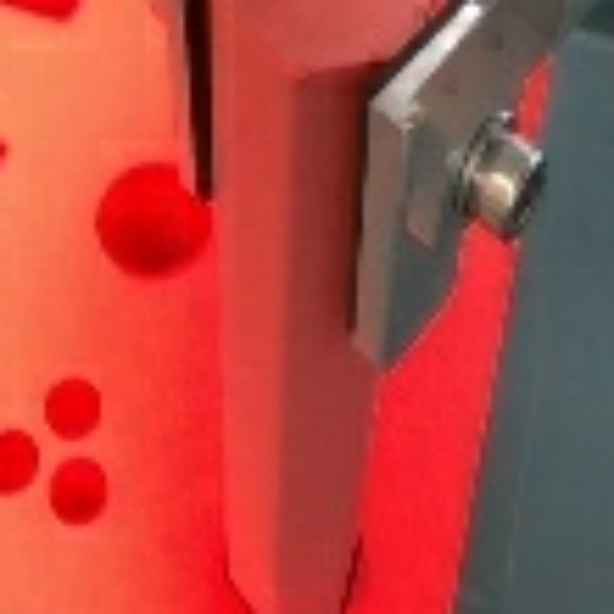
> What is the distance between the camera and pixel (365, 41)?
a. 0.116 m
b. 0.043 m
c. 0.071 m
a
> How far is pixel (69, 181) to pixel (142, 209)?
0.024 m
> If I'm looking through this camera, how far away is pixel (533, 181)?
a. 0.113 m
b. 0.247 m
a
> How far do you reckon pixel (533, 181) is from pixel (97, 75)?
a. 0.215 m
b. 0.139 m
a
